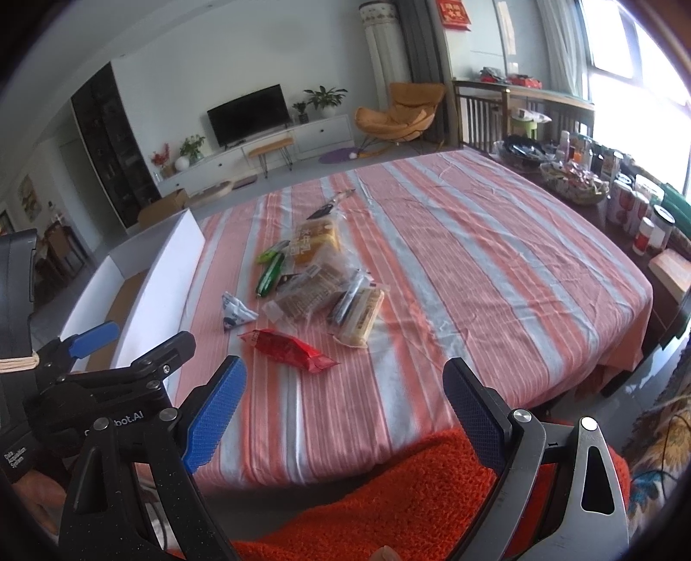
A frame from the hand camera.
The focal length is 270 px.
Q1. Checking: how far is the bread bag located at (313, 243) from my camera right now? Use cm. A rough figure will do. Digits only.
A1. 41

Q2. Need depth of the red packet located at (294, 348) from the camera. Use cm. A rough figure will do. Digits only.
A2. 29

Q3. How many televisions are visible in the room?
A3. One television.

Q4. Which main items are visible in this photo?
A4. The photo shows a table with a striped cloth, a pile of packaged goods, an open white box, a television, a tan armchair, potted plants and black gripper parts with blue pads.

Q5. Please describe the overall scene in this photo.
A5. The photo shows a bright living area in which a large table covered with a striped cloth holds assorted packaged items beside an open box. Behind the table are a low white cabinet with a dark screen, some plants and a tan armchair, while many containers are gathered near the window on the right. Black mechanical grippers occupy the foreground.

